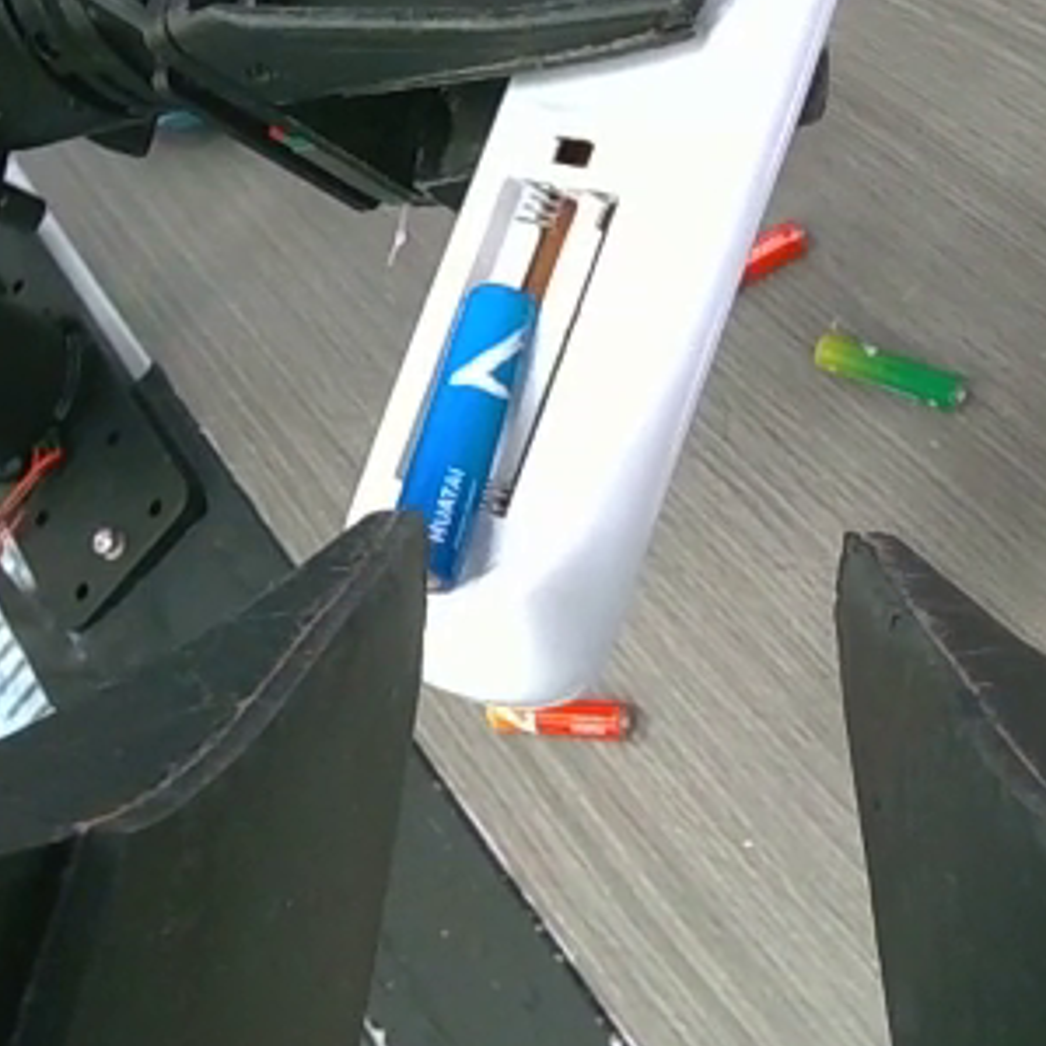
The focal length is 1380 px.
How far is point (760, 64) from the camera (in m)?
0.18
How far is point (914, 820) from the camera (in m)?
0.10
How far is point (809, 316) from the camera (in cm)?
39.4
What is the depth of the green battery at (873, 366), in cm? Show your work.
Real span ≈ 4.4 cm
Opposite edges: (816, 346), (964, 398)
Span in pixels = √((964 − 816)² + (398 − 346)²) = 157 px
Distance = focal length × real span / span in pixels = 1380 × 4.4 / 157 = 38.7 cm
